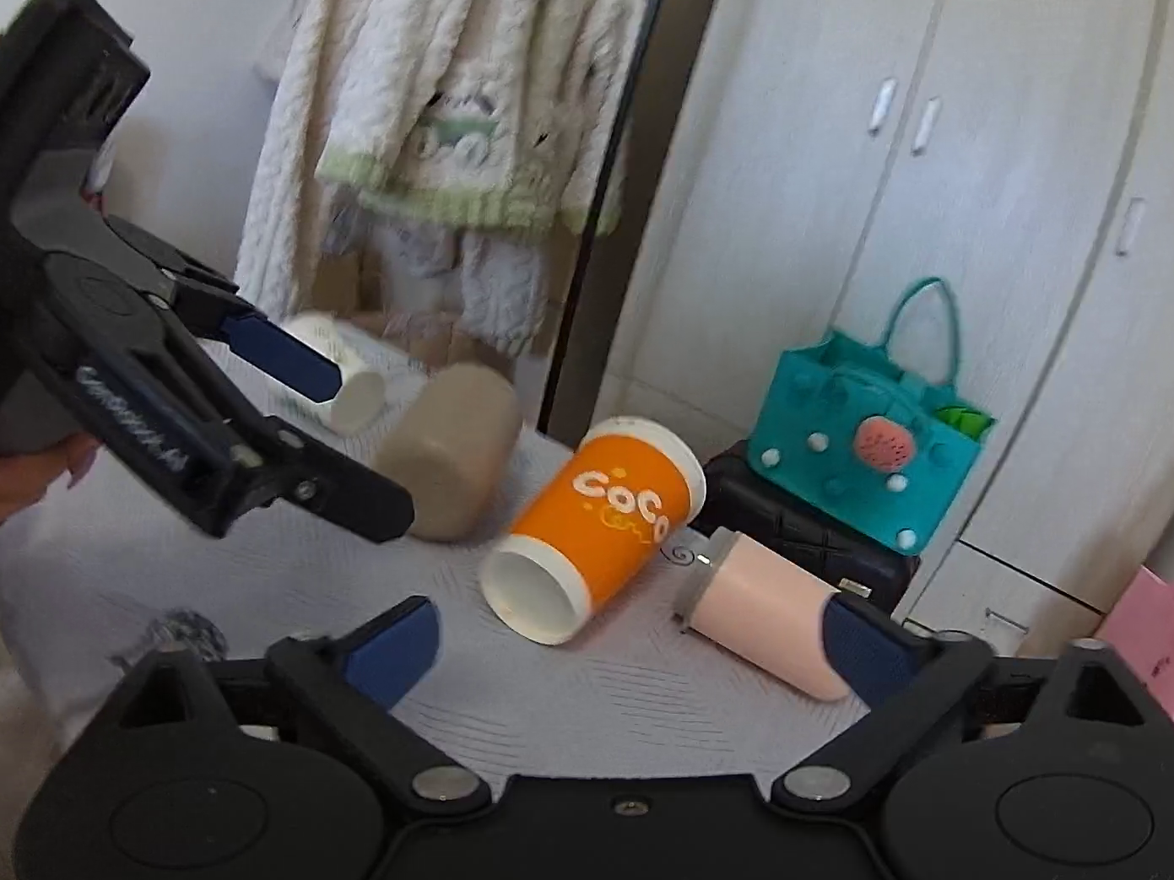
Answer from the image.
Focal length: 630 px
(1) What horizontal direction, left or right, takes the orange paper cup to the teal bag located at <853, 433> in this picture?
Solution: right
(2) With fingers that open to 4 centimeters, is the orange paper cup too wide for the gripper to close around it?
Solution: yes
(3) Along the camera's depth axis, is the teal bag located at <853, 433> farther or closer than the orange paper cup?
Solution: farther
